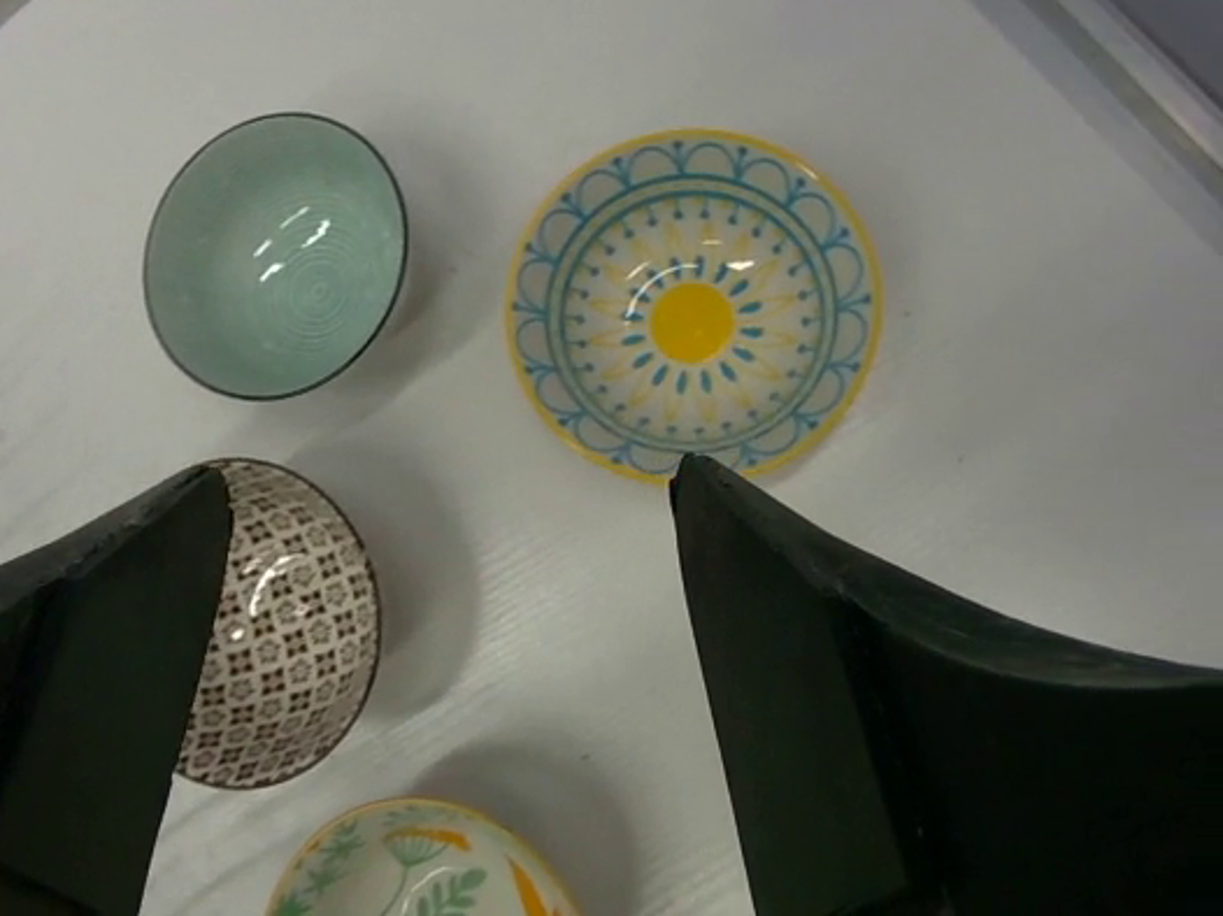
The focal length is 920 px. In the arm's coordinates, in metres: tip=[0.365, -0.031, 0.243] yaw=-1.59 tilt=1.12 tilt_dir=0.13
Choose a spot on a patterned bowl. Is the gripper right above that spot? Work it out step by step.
Patterned bowl: at (698, 287)
Spot straight below the gripper: (642, 534)
Error right in the picture ~ 0.027 m
Error up in the picture ~ 0.092 m
Picture right, in the arm's axes = (cos(yaw), sin(yaw)) = (cos(-1.59), sin(-1.59)) = (-0.019, -1.000)
Picture up, in the arm's axes = (-sin(yaw), cos(yaw)) = (1.000, -0.019)
Move = error right * picture right + error up * picture up = 0.027 * (-0.019, -1.000) + 0.092 * (1.000, -0.019) = (0.091, -0.029) m
New position = tip + move = (0.365, -0.031) + (0.091, -0.029) = (0.456, -0.060) m
Distance to move = sqrt(0.091**2 + (-0.029)**2) = 0.096 m
Lined up (within 0.02 m)? 0.096 >= 0.02, so no
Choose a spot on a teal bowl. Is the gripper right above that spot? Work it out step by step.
Teal bowl: at (275, 259)
Spot straight below the gripper: (642, 534)
Error right in the picture ~ -0.142 m
Error up in the picture ~ 0.115 m
Picture right, in the arm's axes = (cos(yaw), sin(yaw)) = (cos(-1.59), sin(-1.59)) = (-0.019, -1.000)
Picture up, in the arm's axes = (-sin(yaw), cos(yaw)) = (1.000, -0.019)
Move = error right * picture right + error up * picture up = -0.142 * (-0.019, -1.000) + 0.115 * (1.000, -0.019) = (0.118, 0.140) m
New position = tip + move = (0.365, -0.031) + (0.118, 0.140) = (0.483, 0.109) m
Distance to move = sqrt(0.118**2 + 0.140**2) = 0.183 m
Lined up (within 0.02 m)? 0.183 >= 0.02, so no
